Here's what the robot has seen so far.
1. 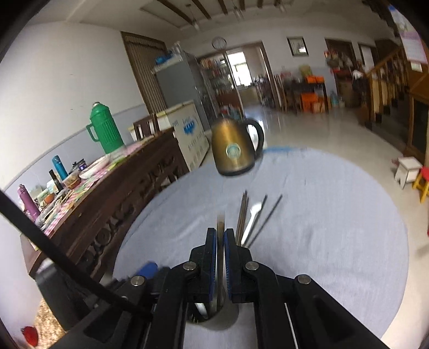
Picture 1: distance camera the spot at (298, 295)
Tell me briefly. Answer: About 0.05 m from the camera.
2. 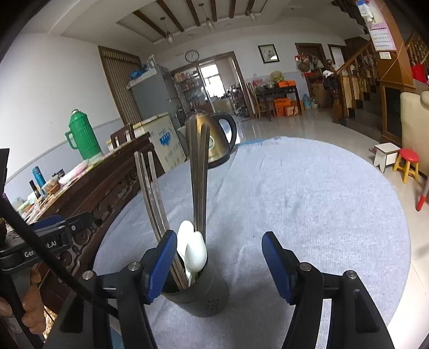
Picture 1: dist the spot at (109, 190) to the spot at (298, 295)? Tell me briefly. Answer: 0.58 m
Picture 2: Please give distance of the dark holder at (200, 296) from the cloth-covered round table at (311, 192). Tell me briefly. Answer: Somewhere around 0.29 m.
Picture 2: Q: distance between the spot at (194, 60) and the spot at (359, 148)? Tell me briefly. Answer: Approximately 4.11 m.
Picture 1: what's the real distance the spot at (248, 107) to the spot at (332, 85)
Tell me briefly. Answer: Straight line: 2.56 m.
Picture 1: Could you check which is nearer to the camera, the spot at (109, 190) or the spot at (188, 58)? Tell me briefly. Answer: The spot at (109, 190) is closer.
